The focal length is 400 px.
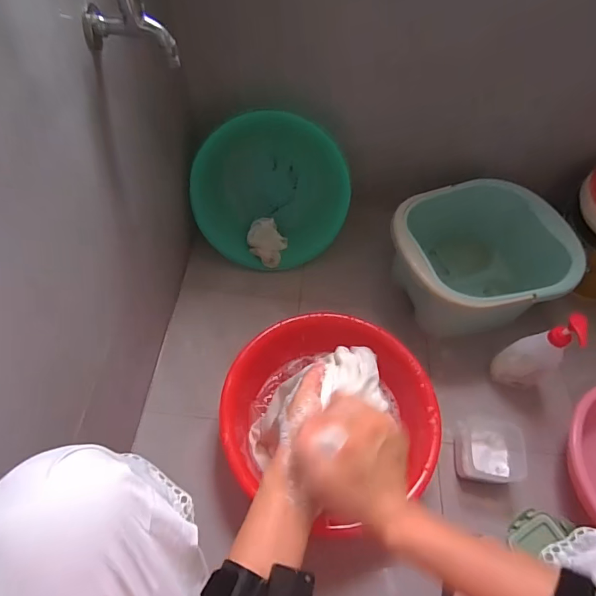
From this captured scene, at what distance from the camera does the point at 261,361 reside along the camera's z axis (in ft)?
2.57

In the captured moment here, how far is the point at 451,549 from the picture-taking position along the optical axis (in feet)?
1.00

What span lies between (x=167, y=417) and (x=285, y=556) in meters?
0.56

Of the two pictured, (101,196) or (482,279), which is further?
(482,279)

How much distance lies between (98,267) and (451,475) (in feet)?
2.36

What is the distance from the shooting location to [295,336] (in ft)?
2.63

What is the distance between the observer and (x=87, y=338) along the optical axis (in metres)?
0.56

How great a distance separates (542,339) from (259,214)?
687 millimetres

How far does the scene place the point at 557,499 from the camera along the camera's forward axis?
2.562ft

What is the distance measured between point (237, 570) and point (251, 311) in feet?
2.21

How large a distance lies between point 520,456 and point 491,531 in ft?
0.47

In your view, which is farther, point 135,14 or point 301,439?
point 135,14

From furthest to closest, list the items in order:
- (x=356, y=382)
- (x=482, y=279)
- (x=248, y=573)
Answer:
(x=482, y=279) → (x=356, y=382) → (x=248, y=573)

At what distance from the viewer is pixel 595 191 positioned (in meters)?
0.89

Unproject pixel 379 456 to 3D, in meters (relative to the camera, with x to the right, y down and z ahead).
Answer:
(0.069, 0.133, 0.339)

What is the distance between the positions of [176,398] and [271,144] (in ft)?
2.04

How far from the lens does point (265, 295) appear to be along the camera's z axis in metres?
0.98

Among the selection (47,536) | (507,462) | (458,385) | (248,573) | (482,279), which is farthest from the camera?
(482,279)

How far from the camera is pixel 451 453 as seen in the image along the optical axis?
79.3 cm

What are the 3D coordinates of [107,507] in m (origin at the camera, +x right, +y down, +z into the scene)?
(-0.135, 0.149, 0.288)

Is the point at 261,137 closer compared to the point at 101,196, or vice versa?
the point at 101,196

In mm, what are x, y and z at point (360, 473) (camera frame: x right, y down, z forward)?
(52, 145, 333)

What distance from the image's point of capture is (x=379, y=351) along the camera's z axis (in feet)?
2.62
